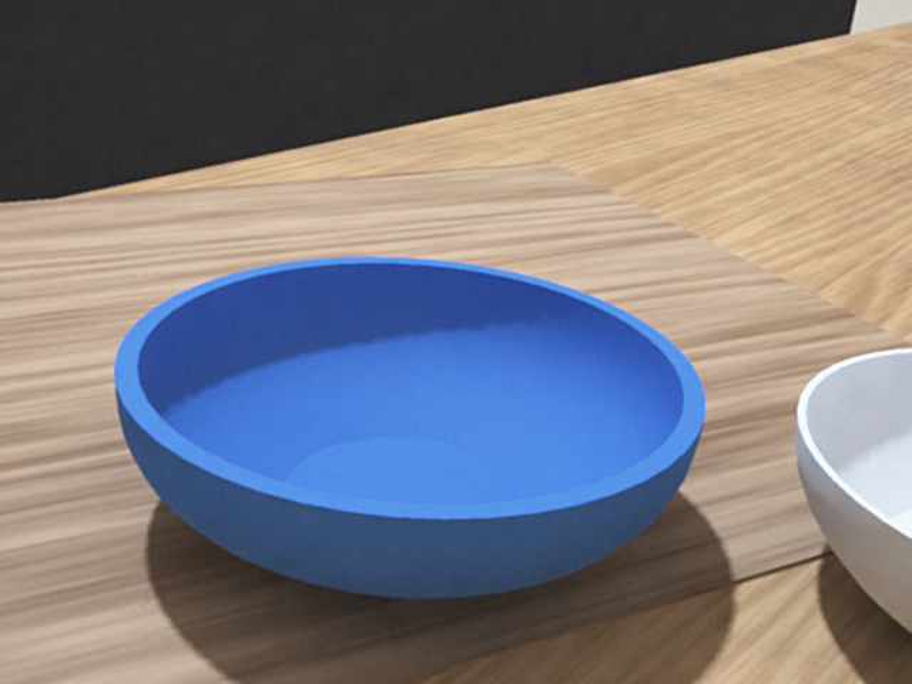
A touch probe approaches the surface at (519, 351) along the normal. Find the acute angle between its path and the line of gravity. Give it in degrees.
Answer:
56 deg
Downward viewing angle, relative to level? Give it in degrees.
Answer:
24 deg
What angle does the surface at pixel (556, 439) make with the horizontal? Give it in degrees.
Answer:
32 deg
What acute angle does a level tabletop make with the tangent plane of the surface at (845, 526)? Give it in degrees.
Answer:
76 deg
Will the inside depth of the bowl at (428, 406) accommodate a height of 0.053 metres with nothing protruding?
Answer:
no
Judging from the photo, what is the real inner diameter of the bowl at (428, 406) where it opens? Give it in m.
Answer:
0.112 metres
